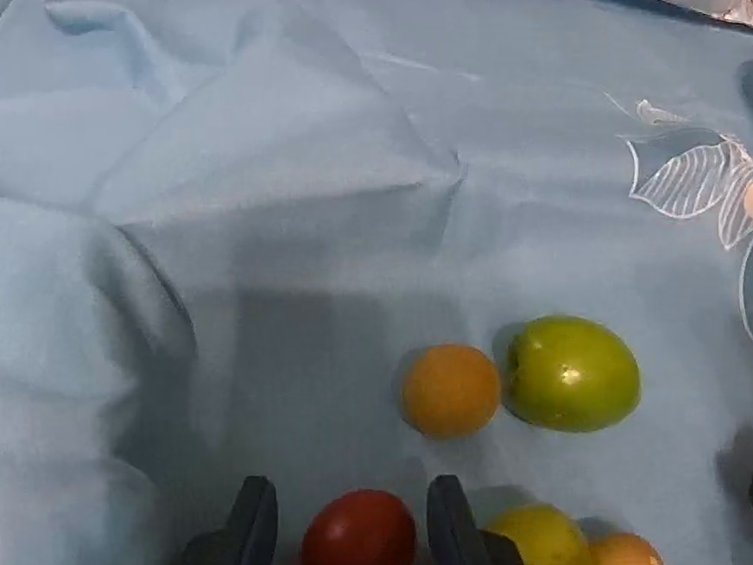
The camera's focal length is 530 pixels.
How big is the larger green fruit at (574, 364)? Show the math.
Real span ≈ 3.3 cm
Opposite edges: (570, 433), (577, 316)
Apparent span = √((577 − 570)² + (433 − 316)²) = 117 px
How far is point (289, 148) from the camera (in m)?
0.160
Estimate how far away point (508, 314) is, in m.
0.168
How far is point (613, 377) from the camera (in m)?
0.136
